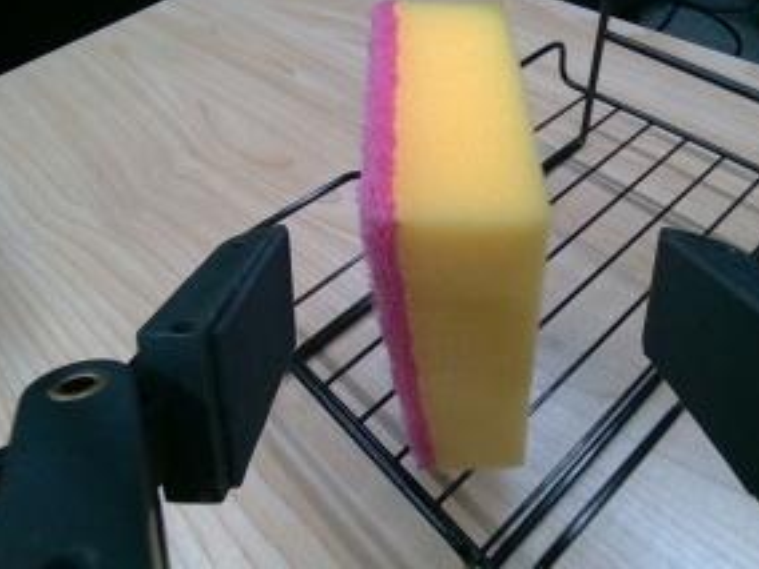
- the sponge at 455,207 depth from viewpoint: 8.7 centimeters
- length of the sponge at 455,207: 11.9 centimeters
- the sponge at 455,207_width: 2.8 centimeters
